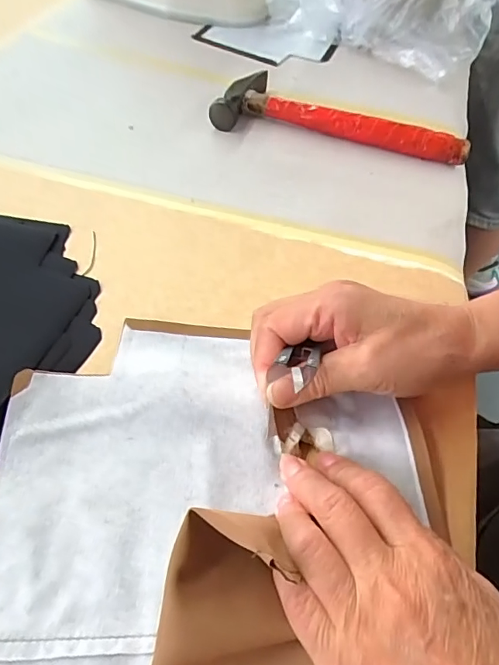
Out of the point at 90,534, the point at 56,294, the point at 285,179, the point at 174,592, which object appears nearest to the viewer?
the point at 174,592

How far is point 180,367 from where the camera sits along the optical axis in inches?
11.74

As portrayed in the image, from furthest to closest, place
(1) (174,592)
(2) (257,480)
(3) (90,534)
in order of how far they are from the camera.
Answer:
1. (2) (257,480)
2. (3) (90,534)
3. (1) (174,592)

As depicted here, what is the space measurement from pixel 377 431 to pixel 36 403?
0.645ft

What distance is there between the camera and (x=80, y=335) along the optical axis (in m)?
0.315

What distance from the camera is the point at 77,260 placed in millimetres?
358

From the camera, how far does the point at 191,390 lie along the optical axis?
285mm

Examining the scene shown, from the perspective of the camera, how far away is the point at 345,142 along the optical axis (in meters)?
0.476

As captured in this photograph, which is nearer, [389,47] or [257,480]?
[257,480]

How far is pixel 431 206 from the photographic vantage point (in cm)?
42.4

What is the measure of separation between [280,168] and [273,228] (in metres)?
0.087

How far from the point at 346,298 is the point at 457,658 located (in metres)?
0.162

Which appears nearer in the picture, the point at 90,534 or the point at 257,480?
the point at 90,534

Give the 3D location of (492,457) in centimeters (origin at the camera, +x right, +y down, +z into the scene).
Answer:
(20.4, 10.5, 40.1)

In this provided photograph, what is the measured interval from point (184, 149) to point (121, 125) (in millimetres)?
71

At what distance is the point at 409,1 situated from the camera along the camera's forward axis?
53.8cm

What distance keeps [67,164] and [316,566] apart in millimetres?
385

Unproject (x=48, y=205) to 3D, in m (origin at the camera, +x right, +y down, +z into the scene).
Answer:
(-0.165, -0.105, 0.393)

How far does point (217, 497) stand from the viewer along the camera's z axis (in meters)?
0.256

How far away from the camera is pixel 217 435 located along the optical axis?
0.275 meters

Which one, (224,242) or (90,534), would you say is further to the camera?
(224,242)

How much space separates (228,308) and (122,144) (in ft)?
0.707

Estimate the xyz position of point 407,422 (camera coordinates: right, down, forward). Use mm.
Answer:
(90, 51, 272)
